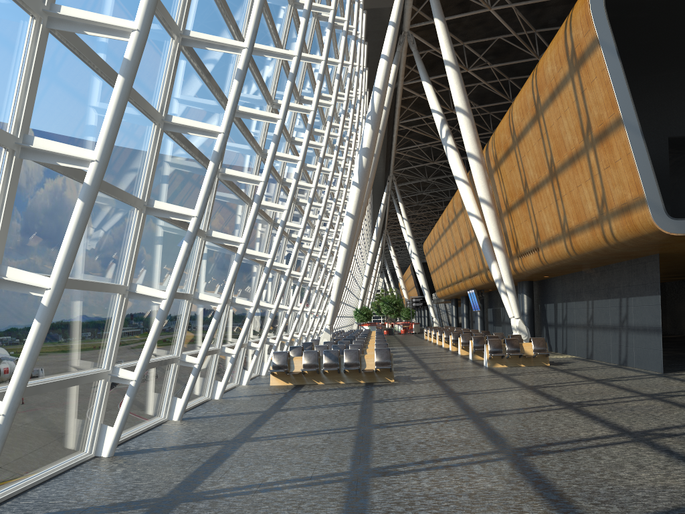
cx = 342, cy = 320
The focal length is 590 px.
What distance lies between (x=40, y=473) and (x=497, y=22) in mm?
33268

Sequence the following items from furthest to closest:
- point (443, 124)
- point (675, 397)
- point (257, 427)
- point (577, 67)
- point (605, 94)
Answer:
point (443, 124)
point (577, 67)
point (605, 94)
point (675, 397)
point (257, 427)

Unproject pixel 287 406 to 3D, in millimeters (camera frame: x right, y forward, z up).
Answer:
(-1070, 11572, -1677)

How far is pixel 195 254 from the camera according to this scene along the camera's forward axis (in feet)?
33.7

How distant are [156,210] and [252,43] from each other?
8.08ft

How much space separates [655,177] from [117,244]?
389 inches

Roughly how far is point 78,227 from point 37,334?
95 cm

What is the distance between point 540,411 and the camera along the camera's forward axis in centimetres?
995

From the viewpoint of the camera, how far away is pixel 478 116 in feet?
156

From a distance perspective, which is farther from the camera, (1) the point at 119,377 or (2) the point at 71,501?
(1) the point at 119,377

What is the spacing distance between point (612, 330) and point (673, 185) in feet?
17.9

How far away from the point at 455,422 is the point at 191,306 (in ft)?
16.2

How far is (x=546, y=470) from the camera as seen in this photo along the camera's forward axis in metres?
6.23

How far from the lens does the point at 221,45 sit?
7.59m

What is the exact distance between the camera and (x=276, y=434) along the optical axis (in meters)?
8.75

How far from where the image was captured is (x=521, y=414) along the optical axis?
31.8ft

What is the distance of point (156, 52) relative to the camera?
23.6 feet

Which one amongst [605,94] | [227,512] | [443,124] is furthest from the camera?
[443,124]

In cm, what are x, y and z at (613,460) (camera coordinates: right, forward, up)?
(302, 656, -155)

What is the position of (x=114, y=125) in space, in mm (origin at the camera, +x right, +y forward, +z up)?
(-1884, 4878, 1617)

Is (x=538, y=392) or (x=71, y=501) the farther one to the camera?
(x=538, y=392)

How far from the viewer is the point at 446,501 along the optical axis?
5323mm

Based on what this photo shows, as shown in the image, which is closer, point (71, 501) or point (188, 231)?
point (71, 501)
